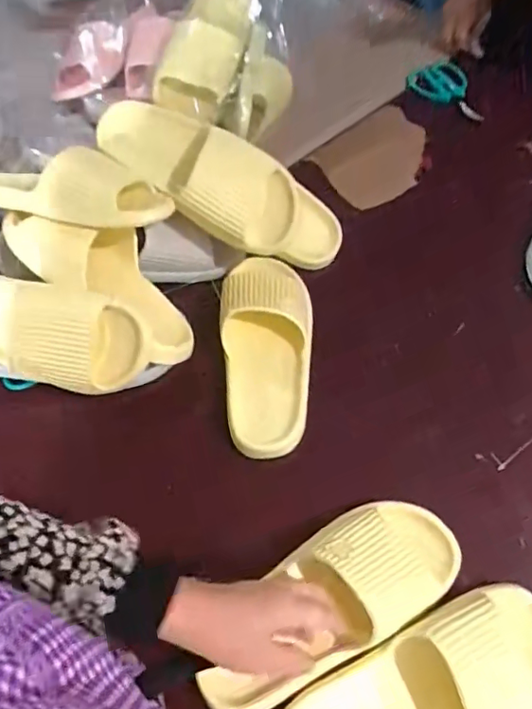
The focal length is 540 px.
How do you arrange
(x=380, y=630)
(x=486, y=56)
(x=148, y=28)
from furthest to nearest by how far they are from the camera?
(x=486, y=56)
(x=148, y=28)
(x=380, y=630)

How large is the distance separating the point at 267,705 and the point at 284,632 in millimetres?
88

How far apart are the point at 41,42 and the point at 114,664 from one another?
0.92 m

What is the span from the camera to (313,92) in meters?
1.38

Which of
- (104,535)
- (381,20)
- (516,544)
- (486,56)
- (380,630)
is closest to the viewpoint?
(104,535)

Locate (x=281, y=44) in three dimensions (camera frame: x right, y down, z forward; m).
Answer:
(0.022, -0.444, 0.771)

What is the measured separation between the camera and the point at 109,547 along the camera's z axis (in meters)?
0.38

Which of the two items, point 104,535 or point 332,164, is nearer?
point 104,535

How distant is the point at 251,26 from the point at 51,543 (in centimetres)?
73.1

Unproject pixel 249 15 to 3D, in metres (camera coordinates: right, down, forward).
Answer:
(-0.024, -0.484, 0.768)

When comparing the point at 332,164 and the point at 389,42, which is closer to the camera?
the point at 332,164

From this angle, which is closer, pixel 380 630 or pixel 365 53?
pixel 380 630

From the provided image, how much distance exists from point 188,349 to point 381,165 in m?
0.48

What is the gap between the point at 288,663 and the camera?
1.332 ft

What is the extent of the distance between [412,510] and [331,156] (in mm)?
543

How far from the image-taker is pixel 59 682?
224 mm

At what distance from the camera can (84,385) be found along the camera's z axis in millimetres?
532

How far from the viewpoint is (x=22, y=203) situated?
57.0cm

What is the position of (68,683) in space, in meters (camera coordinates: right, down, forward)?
(-0.084, 0.140, 0.229)

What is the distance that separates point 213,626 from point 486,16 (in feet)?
3.39

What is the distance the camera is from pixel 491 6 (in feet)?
3.01

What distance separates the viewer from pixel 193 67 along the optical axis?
32.49 inches

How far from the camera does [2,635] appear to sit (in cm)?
21.8
